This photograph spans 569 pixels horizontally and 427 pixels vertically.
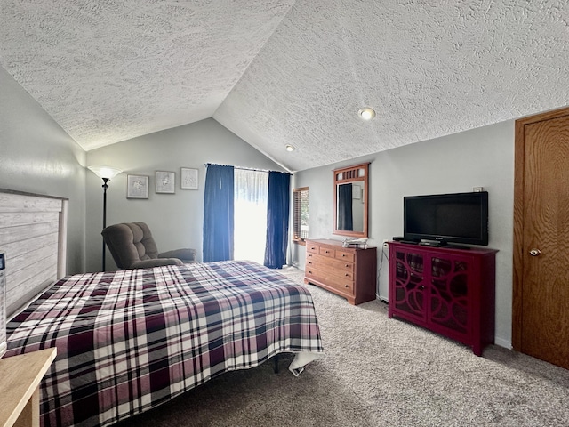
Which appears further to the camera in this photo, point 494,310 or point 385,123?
point 385,123

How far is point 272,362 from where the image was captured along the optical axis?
6.48 feet

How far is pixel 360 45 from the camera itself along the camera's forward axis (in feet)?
6.57

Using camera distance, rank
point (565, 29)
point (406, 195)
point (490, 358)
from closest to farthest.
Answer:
point (565, 29), point (490, 358), point (406, 195)

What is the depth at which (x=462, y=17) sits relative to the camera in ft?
5.16

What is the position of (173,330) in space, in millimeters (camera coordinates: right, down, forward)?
(-611, 646, 1376)

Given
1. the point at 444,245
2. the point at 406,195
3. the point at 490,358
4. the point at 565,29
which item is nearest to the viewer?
the point at 565,29

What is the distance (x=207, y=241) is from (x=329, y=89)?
309 cm

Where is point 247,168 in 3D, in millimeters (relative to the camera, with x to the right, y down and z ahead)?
(-710, -864, 4797)

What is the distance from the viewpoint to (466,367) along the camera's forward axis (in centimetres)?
193

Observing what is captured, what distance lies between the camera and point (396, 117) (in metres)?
2.65

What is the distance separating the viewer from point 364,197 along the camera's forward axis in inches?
141

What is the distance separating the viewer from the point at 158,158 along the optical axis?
13.2 feet

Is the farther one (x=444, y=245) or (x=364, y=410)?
(x=444, y=245)

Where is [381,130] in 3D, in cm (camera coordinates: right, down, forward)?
(114, -98, 293)

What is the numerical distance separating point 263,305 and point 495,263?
2184 mm

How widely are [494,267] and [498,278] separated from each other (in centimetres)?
11

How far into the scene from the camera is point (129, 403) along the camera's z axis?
48.1 inches

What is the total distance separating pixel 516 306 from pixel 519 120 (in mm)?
1601

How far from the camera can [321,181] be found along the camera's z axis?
4465mm

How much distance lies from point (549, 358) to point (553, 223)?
1068mm

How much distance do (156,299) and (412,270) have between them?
2433 millimetres
